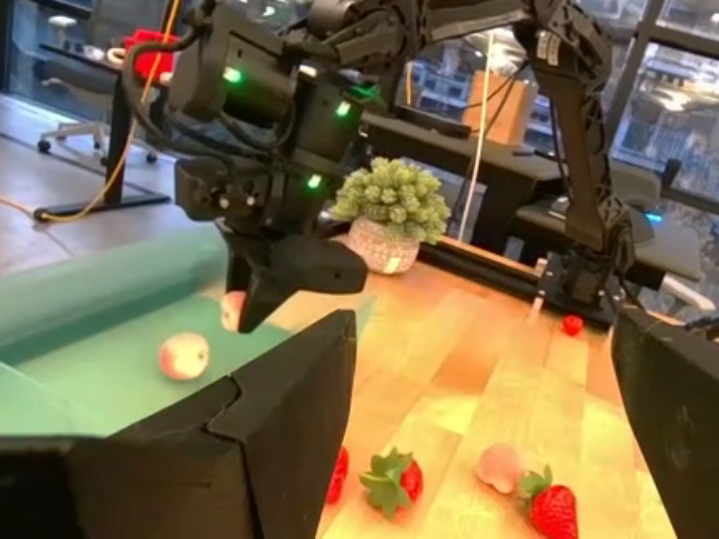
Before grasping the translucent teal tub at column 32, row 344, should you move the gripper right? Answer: No.
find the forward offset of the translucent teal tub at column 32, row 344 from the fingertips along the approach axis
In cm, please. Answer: 22.2
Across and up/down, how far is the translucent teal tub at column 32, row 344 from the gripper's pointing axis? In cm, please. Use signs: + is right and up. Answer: -28.4, -13.3
